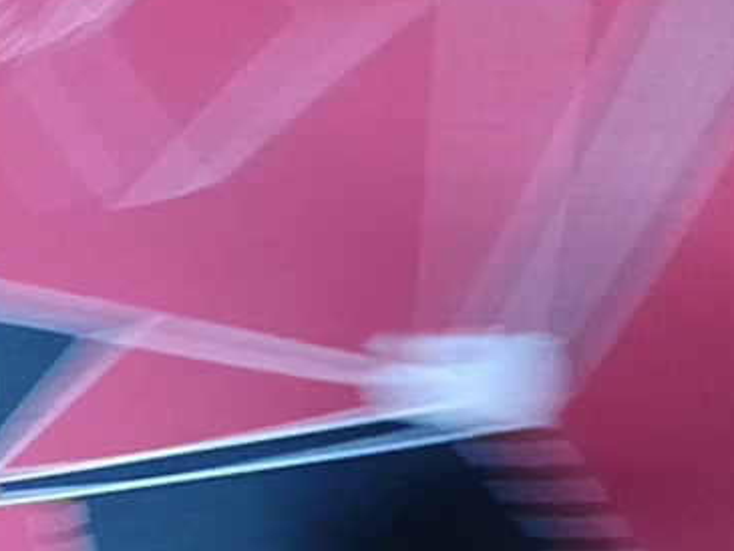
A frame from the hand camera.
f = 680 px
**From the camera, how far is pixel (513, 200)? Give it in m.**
0.093 m

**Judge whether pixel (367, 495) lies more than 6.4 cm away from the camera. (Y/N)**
Y

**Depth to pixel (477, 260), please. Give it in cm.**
9.6 cm

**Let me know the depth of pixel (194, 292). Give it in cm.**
10.8 cm

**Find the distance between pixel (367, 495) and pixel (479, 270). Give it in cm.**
4.1 cm

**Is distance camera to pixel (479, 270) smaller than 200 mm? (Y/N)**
Y

